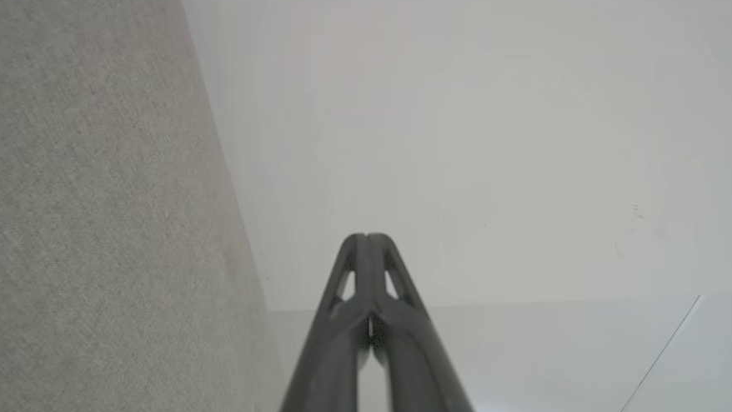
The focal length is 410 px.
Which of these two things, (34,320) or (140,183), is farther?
(140,183)

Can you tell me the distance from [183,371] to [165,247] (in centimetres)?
8.8

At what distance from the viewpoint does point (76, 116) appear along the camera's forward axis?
0.595 ft

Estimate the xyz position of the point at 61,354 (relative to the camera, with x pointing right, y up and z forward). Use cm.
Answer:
(-13.2, -6.5, 17.6)

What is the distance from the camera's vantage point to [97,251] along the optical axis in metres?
0.195

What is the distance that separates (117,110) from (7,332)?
0.115m

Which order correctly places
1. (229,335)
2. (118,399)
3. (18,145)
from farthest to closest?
1. (229,335)
2. (118,399)
3. (18,145)

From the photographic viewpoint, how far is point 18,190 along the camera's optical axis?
0.154 meters

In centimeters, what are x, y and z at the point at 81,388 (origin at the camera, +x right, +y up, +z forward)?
(-13.1, -8.4, 18.8)

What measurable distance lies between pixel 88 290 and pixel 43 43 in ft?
0.365

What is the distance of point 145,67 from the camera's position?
0.775 feet

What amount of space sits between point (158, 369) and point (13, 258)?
12.2cm

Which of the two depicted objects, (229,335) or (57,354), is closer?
(57,354)

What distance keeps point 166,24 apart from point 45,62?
0.380 feet

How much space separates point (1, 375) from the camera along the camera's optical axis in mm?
149

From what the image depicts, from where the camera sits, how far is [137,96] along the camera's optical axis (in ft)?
0.744

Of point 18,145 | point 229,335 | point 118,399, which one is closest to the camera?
point 18,145

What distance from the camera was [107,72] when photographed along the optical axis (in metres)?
0.202

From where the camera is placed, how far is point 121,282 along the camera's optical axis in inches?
8.39

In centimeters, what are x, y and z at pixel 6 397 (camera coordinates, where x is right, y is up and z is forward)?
(-13.6, -7.3, 15.2)

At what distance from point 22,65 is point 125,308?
0.414 feet

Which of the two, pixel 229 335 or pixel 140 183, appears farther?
pixel 229 335

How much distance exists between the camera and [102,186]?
199 mm
